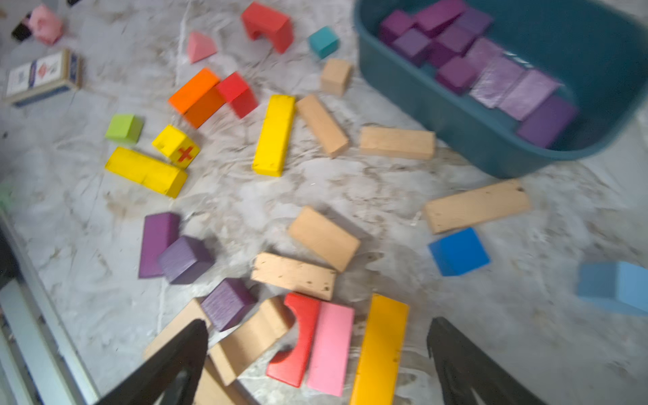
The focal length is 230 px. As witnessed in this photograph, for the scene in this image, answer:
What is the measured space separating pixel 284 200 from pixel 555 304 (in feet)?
0.840

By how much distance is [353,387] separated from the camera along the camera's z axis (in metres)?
0.184

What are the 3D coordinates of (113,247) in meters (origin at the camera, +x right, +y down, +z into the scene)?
(-0.222, 0.047, 0.244)

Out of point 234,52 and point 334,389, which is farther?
point 234,52

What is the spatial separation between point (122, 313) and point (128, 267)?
1.63 inches

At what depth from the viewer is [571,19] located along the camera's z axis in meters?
0.216

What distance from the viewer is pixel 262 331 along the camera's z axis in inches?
7.77

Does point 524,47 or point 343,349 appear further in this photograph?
point 524,47

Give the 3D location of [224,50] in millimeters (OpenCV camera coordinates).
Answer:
(-133, -196, 317)

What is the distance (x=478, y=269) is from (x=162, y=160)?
35.4cm

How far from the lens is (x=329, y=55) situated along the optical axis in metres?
0.296

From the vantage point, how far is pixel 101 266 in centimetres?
23.9

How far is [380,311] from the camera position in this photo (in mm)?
189

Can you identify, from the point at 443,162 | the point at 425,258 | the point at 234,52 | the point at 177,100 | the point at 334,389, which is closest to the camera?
the point at 334,389

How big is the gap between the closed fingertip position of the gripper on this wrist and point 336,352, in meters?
0.108

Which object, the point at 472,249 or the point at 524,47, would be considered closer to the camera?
the point at 472,249

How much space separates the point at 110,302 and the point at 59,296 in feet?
0.196

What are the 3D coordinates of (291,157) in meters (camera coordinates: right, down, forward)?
(-0.032, -0.046, 0.257)

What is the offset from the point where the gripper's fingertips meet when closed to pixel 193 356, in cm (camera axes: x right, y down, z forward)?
(-4.8, 0.4, -1.0)

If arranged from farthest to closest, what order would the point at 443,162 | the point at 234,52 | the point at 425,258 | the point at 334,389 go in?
the point at 234,52
the point at 443,162
the point at 425,258
the point at 334,389

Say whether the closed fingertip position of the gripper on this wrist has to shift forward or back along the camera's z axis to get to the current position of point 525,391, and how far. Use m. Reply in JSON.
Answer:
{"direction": "back", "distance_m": 0.036}

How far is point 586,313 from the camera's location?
0.618 feet

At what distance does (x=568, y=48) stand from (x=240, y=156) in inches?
13.97

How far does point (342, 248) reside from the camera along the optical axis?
0.193 m

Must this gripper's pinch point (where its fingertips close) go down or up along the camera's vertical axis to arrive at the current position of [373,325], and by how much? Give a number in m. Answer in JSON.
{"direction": "down", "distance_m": 0.044}

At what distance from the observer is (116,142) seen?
28.4cm

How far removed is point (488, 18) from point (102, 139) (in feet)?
1.577
